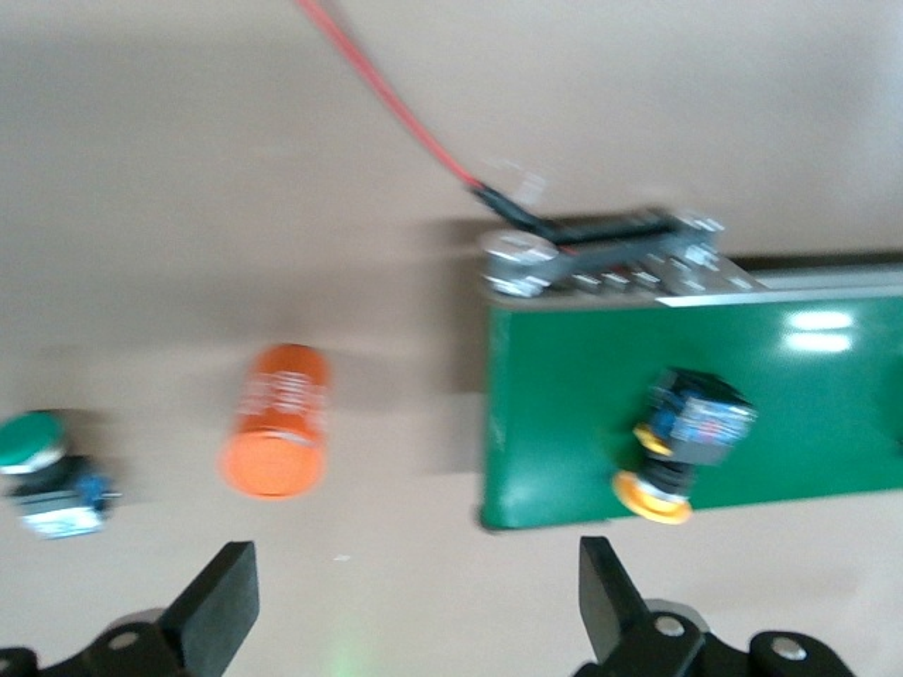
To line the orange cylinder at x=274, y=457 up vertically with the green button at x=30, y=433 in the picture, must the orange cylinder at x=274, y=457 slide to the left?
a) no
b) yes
b)
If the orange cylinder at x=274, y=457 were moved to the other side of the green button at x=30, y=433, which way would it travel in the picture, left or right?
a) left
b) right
a)
